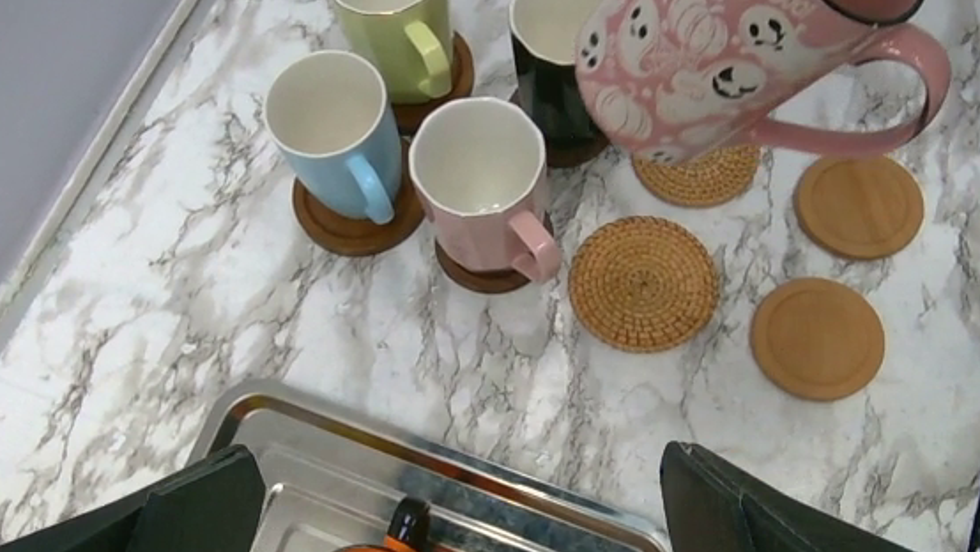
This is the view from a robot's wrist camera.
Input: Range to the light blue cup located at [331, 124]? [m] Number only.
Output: 0.496
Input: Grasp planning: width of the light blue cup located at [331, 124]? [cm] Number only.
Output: 7.5
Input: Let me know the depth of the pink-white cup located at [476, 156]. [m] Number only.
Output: 0.451
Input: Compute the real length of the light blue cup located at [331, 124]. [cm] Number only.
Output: 11.3
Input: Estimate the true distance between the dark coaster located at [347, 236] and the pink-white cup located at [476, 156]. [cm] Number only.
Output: 13.5
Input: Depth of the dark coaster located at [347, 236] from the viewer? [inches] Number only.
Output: 20.9
